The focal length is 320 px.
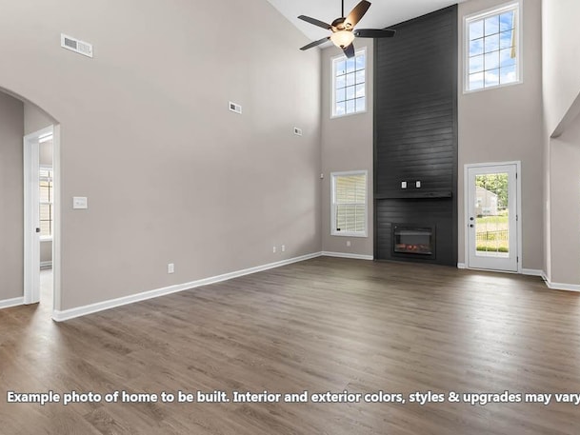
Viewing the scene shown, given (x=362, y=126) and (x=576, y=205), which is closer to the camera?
(x=576, y=205)

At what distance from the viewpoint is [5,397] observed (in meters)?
2.11

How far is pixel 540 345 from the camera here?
2764mm

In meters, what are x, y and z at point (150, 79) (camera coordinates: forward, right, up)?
(4.39, -1.92, 1.90)

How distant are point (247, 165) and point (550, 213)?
499cm

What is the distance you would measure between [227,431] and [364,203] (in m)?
6.60

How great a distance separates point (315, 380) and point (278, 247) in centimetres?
458

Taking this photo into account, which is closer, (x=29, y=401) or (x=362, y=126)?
(x=29, y=401)

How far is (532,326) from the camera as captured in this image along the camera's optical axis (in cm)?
320

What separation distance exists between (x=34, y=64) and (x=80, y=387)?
3.22 meters

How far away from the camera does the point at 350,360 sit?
2.55 metres

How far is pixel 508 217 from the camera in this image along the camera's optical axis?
5.96 metres

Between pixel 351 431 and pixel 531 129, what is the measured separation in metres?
6.36

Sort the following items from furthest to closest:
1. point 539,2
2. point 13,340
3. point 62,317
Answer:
point 539,2 → point 62,317 → point 13,340

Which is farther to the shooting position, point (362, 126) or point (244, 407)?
point (362, 126)

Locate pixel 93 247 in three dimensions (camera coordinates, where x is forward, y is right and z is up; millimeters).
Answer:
(3820, -2333, -351)

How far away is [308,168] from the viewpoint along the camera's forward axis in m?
7.84

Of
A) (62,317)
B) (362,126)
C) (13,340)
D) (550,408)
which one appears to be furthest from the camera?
(362,126)

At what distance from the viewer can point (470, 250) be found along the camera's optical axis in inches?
249

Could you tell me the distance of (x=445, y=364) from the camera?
2453 millimetres

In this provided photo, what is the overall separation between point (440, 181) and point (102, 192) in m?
6.17

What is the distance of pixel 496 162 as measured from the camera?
604cm

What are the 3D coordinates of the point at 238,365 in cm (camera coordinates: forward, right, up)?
(250, -40, -116)
